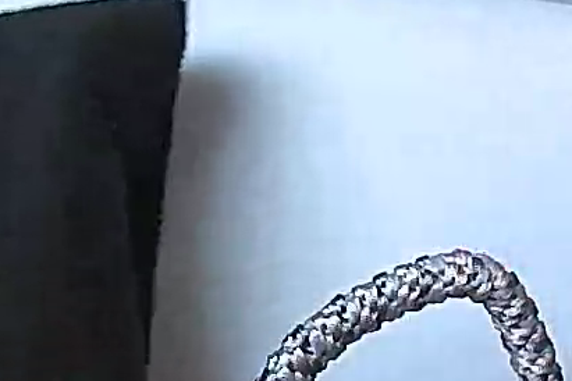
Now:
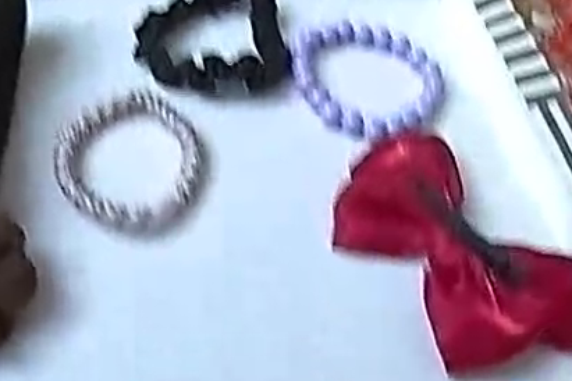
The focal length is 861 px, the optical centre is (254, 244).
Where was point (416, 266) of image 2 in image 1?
out of view
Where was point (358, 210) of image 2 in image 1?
out of view
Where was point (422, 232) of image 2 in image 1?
out of view
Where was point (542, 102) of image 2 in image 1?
out of view
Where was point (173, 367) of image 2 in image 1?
out of view
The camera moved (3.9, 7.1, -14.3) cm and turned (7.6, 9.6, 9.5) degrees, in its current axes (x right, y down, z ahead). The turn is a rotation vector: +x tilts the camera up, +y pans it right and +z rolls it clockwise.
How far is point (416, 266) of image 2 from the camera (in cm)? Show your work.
Same point in image 1: out of view, so can't triangulate
Estimated depth ≈ 31.4 cm
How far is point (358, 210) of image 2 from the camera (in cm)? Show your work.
Same point in image 1: out of view, so can't triangulate
Estimated depth ≈ 31.0 cm
